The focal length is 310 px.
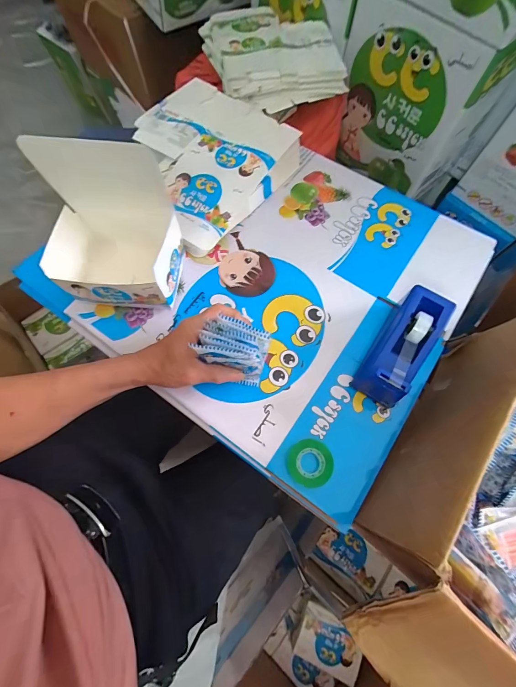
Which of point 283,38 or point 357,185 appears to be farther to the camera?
point 283,38

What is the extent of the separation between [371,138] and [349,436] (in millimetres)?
779

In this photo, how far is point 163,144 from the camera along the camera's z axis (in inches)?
20.34

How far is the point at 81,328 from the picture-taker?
1.505ft

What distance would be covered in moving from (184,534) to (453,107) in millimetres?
913

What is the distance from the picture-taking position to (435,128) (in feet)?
2.21

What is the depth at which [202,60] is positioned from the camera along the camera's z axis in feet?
2.70

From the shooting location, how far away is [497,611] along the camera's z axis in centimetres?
27.2

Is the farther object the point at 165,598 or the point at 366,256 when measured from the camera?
the point at 366,256

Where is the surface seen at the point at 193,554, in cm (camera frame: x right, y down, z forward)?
(-8.9, 28.9, 42.4)

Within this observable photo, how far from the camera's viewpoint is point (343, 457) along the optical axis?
0.40m

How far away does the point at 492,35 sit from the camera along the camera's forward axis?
20.24 inches

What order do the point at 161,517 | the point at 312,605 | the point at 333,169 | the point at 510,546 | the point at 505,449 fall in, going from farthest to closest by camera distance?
the point at 312,605 > the point at 333,169 > the point at 161,517 > the point at 505,449 > the point at 510,546

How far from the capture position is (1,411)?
12.75 inches

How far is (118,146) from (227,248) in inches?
8.57

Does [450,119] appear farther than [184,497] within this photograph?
Yes

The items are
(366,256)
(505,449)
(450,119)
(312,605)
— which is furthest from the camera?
(312,605)

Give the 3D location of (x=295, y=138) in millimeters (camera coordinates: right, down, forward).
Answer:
(61, -334, 504)

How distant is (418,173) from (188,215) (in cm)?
61.1

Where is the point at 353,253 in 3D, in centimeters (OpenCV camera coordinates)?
(15.6, -14.6, 50.2)

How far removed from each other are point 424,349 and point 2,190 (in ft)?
5.92

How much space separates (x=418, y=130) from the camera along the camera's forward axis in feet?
2.31

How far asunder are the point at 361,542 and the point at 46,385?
22.78 inches
